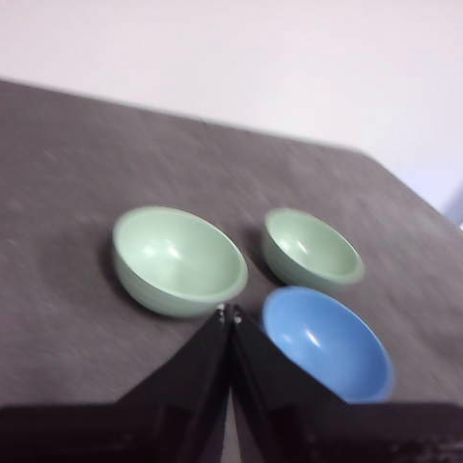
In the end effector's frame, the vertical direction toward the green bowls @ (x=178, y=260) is down.
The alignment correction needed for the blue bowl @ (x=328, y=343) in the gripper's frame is 10.9 centimetres to the right and 21.1 centimetres down.
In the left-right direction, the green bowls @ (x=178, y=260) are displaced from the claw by 5.6 centimetres to the left.
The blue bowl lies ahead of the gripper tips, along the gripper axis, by 29.3 centimetres.
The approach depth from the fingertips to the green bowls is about 33.5 centimetres.
